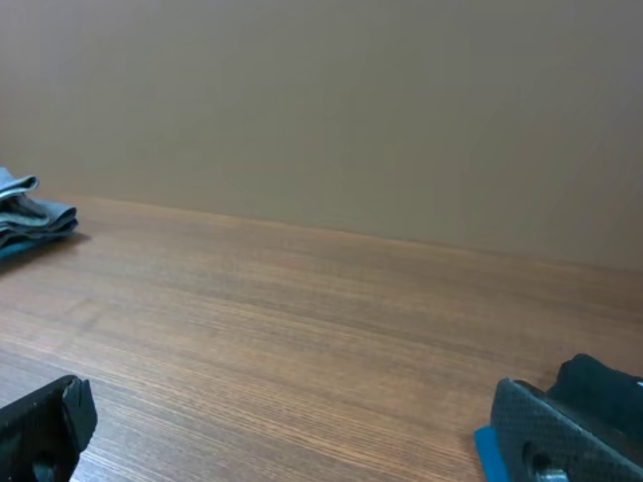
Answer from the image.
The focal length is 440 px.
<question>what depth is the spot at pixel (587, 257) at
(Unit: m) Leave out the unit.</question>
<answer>0.563</answer>
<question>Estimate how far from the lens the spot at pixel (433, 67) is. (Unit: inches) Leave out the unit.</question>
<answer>20.6</answer>
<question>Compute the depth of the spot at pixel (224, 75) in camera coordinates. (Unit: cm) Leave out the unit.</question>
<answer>61.0</answer>
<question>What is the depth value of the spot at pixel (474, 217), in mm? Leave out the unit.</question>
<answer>585</answer>
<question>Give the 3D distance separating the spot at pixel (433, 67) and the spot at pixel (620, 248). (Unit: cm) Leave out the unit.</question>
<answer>31.5</answer>
